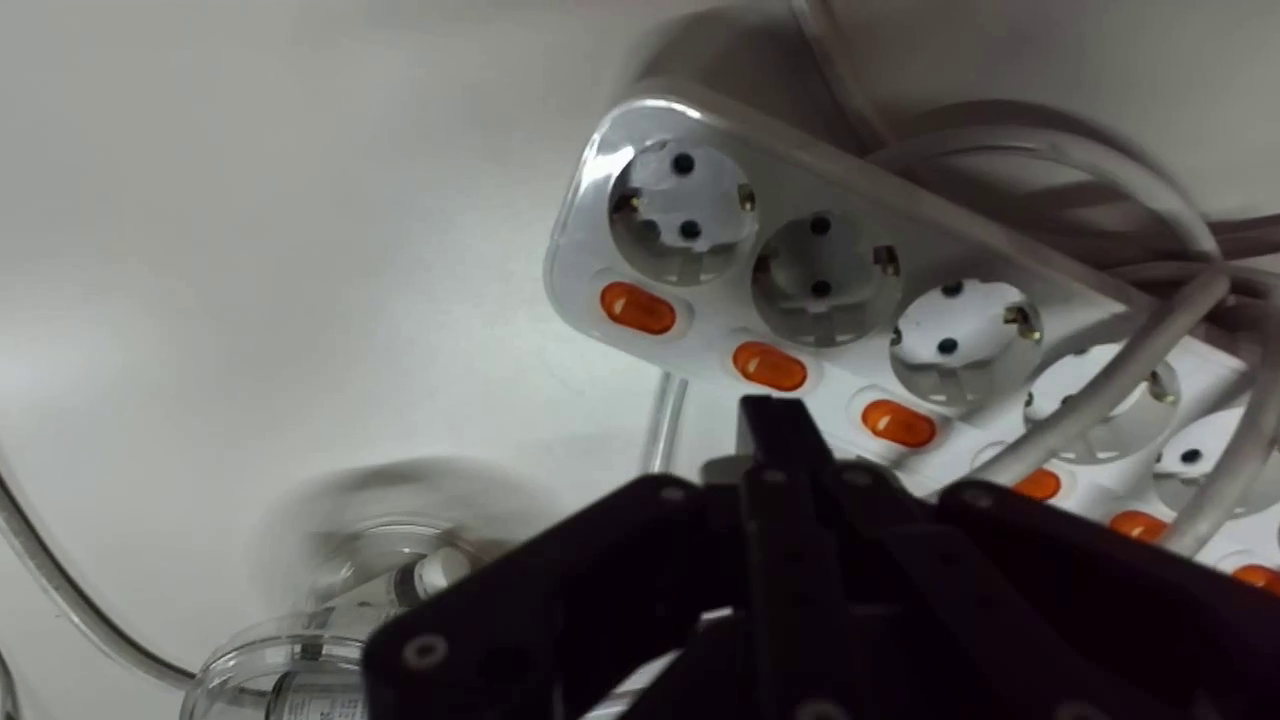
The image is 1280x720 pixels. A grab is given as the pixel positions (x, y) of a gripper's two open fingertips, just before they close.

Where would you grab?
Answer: [[1038, 297], [1115, 432]]

